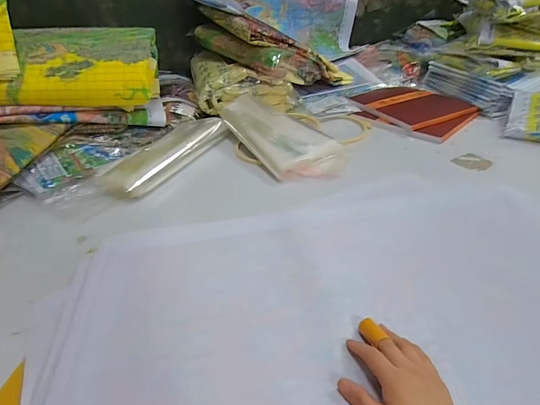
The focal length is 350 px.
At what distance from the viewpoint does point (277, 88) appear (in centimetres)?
103.4

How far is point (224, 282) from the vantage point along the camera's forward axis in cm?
55.5

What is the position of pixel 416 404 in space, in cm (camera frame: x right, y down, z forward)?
(14.8, 20.4, 35.8)

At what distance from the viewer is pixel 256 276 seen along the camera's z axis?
55.5cm

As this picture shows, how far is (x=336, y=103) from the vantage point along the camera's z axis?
1063 millimetres

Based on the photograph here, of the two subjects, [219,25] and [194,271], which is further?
[219,25]

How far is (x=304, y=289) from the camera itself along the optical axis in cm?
52.8

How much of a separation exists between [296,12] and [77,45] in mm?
716

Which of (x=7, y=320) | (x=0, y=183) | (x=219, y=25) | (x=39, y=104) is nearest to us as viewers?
(x=7, y=320)

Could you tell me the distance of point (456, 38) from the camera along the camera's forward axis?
122.4 centimetres

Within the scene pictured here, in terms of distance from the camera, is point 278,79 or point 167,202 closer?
point 167,202

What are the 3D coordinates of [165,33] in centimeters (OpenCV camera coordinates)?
(-34.2, -55.4, 116.1)

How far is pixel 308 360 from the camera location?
1.466 ft

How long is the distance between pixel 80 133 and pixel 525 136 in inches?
43.76

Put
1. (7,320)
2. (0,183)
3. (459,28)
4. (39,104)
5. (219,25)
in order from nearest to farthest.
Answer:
(7,320) < (0,183) < (39,104) < (219,25) < (459,28)

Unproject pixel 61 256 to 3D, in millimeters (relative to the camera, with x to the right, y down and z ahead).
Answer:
(-390, 100, 661)

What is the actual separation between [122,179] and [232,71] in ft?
1.462

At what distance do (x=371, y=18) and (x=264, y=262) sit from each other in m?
1.161

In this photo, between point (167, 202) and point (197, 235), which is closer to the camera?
point (197, 235)

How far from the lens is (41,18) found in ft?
3.353

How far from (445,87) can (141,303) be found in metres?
1.073

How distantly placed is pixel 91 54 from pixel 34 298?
24.34 inches

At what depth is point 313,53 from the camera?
1.051 m
